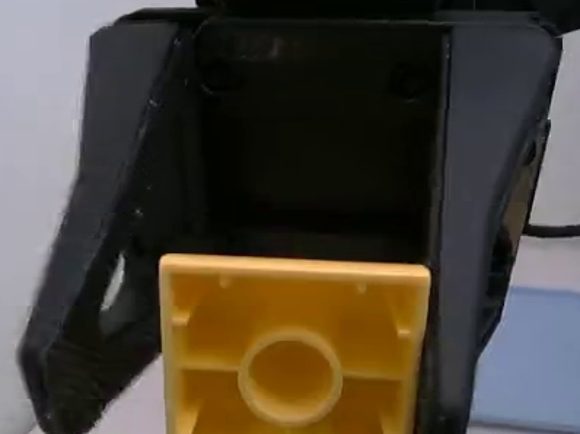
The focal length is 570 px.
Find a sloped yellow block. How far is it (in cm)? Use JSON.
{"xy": [292, 354], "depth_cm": 7.2}
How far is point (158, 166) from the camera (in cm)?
10.9
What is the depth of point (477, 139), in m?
0.090
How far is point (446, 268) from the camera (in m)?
0.075
